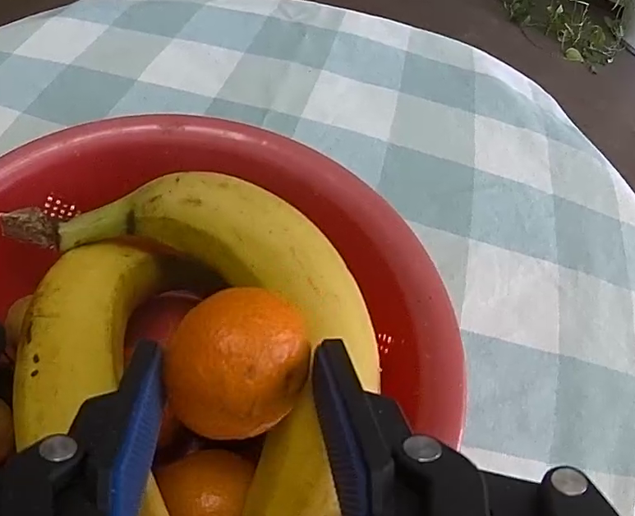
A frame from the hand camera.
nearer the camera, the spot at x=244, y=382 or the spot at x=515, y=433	The spot at x=244, y=382
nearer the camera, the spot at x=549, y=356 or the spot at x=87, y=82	The spot at x=549, y=356
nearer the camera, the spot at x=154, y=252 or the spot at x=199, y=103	The spot at x=154, y=252
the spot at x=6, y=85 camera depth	26.9 cm
